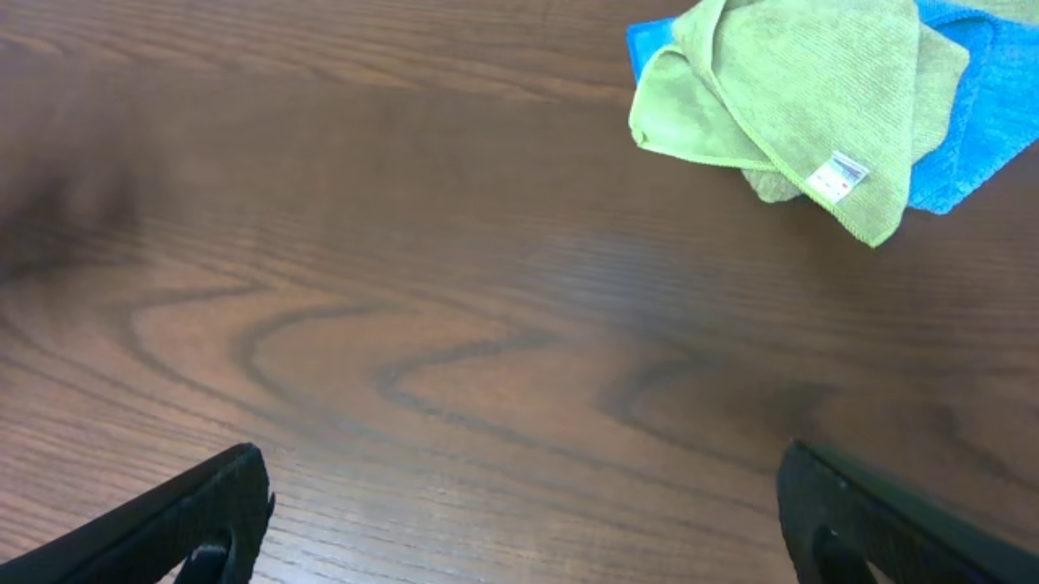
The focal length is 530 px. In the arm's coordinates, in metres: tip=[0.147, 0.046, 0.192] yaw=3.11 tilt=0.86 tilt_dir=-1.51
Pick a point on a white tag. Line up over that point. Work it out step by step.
White tag: pixel (838, 172)
Going straight down, the gripper lands at: (554, 515)
Gap right in the picture ~ 0.167 m
Gap up in the picture ~ 0.180 m
Picture right, in the arm's axes = (cos(yaw), sin(yaw)) = (cos(3.11), sin(3.11)) = (-1.000, 0.032)
Picture up, in the arm's axes = (-sin(yaw), cos(yaw)) = (-0.032, -1.000)
Move = gap right * picture right + gap up * picture up = 0.167 * (-1.000, 0.032) + 0.180 * (-0.032, -1.000) = (-0.173, -0.175) m
New position = tip + move = (0.147, 0.046) + (-0.173, -0.175) = (-0.026, -0.129) m
Length of the move = sqrt((-0.173)**2 + (-0.175)**2) = 0.246 m
Lined up to begin with (within 0.02 m)? 0.246 >= 0.02, so no
